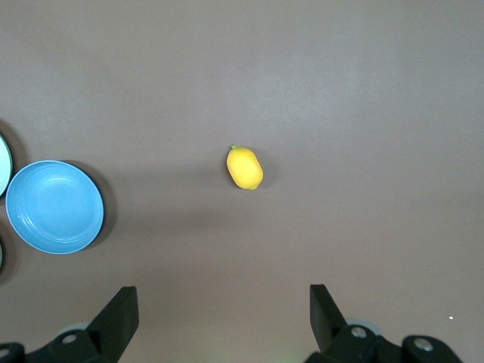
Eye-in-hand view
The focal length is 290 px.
Q1. How far apart are the fingertips and the lemon seen at (244,169)? Roughly is fine.
A1. 38 cm

